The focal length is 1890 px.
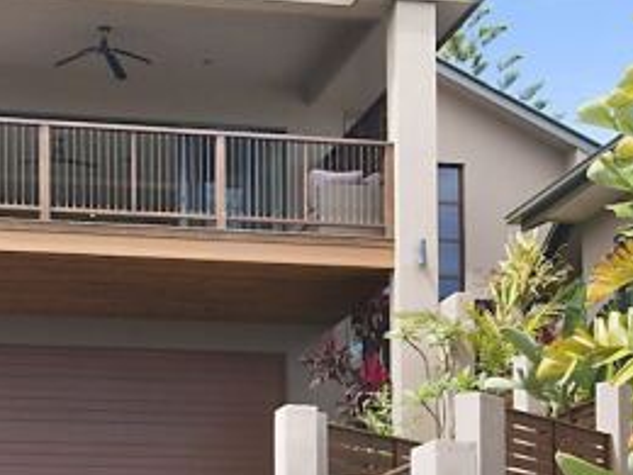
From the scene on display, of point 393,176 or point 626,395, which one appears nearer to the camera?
point 626,395

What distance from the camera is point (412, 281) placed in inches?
807

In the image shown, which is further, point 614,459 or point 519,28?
point 519,28

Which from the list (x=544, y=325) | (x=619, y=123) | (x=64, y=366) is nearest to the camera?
(x=619, y=123)

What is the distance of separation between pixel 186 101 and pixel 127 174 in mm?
1688

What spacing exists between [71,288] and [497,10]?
2943 cm

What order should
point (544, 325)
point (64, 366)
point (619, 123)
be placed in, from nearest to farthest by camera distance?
point (619, 123) → point (544, 325) → point (64, 366)

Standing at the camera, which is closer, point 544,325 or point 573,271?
point 544,325

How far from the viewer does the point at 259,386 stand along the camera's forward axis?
23.7 m

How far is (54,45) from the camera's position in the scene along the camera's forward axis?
22273 mm

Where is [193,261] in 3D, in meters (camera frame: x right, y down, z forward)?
(-1.31, 0.26, 20.06)

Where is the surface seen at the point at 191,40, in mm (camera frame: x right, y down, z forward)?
(-1469, -2309, 22271)

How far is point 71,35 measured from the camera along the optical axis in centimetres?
2193

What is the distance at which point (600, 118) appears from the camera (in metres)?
12.2

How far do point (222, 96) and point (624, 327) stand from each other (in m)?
12.3

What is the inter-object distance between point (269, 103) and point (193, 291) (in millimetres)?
3345

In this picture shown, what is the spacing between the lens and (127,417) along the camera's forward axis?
75.9ft

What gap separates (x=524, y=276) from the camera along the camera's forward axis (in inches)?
754

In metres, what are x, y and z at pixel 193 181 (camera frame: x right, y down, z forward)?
(-1.43, -0.65, 21.99)

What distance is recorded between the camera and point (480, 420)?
36.3ft

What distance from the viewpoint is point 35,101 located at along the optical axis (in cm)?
2314

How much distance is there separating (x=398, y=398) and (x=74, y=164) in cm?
464

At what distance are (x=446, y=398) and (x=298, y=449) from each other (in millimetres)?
7697
